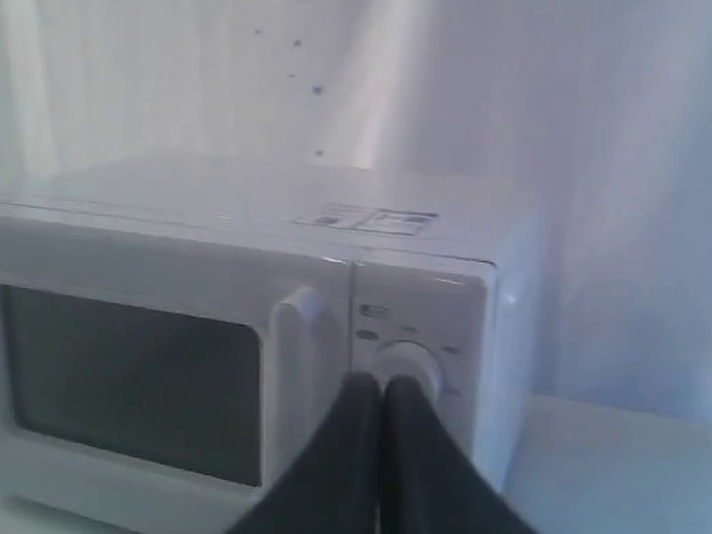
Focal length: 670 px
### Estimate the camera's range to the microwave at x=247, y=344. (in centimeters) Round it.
The microwave at x=247, y=344 has a depth from the camera of 43 centimeters.

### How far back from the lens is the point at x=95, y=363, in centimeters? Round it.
The point at x=95, y=363 is at a depth of 50 centimeters.

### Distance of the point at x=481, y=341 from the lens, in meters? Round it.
From the lens, the point at x=481, y=341 is about 0.37 meters away.

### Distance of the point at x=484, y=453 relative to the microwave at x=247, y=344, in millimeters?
Taking depth into account, the microwave at x=247, y=344 and the point at x=484, y=453 are 163 millimeters apart.

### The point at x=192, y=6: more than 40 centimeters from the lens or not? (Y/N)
Y

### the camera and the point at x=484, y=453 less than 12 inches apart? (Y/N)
N

